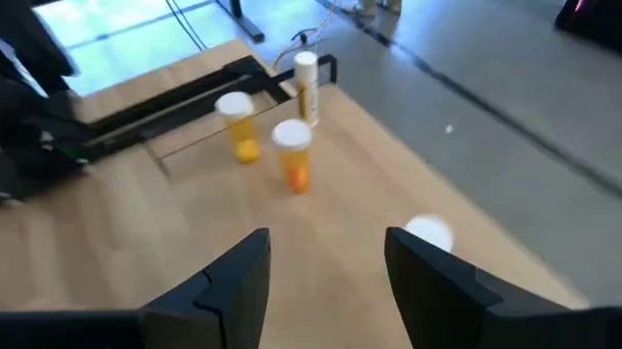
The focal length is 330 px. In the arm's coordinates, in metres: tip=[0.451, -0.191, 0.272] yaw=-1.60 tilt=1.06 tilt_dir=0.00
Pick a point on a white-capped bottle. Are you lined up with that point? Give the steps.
White-capped bottle: at (305, 57)
Spot straight below the gripper: (331, 343)
Offset right in the image: about -0.011 m
Offset up in the image: about 0.197 m
Image right, in the arm's axes = (cos(yaw), sin(yaw)) = (cos(-1.60), sin(-1.60)) = (-0.029, -1.000)
Image up, in the arm's axes = (-sin(yaw), cos(yaw)) = (1.000, -0.029)
Move = offset right * image right + offset up * image up = -0.011 * (-0.029, -1.000) + 0.197 * (1.000, -0.029) = (0.197, 0.005) m
New position = tip + move = (0.451, -0.191) + (0.197, 0.005) = (0.648, -0.186) m
Distance to move = sqrt(0.197^2 + 0.005^2) = 0.197 m
Lined up (within 0.02 m)? 0.197 >= 0.02, so no
